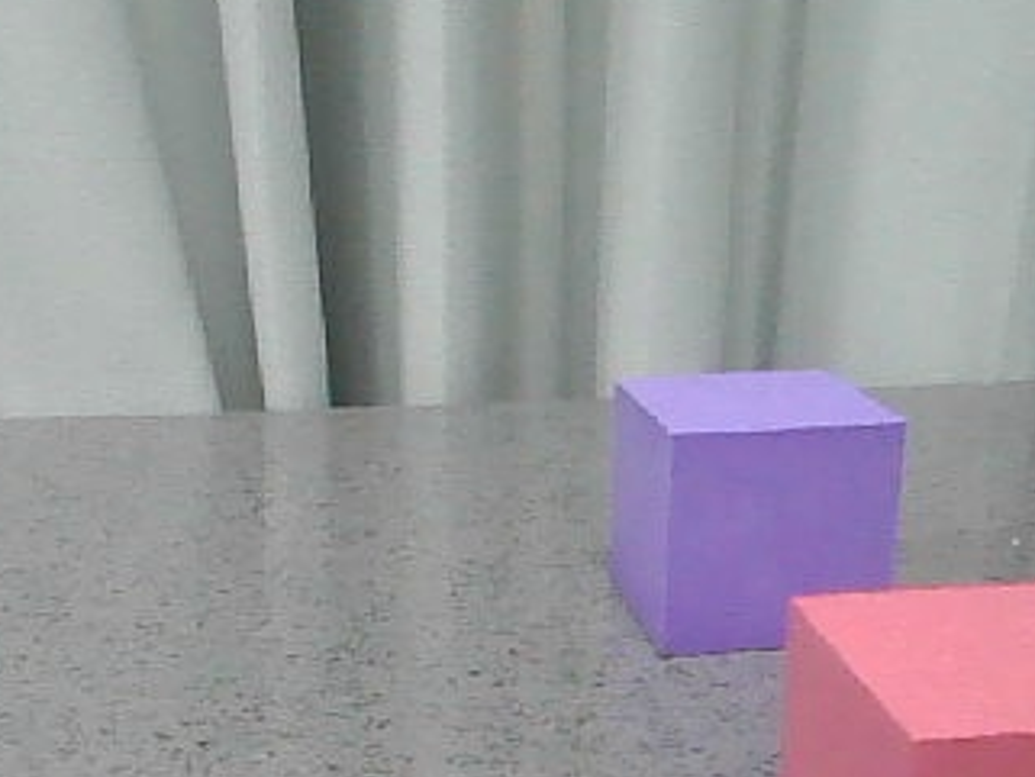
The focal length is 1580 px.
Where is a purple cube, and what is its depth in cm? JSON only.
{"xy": [759, 485], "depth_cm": 39.3}
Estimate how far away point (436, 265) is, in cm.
64.5
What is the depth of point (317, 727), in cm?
37.1
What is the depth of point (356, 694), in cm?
38.8
